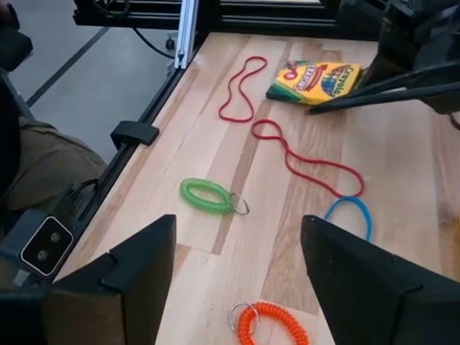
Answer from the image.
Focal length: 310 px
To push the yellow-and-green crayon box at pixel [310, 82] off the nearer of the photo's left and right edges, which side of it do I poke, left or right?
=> left
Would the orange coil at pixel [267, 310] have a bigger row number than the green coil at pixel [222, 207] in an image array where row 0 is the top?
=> yes
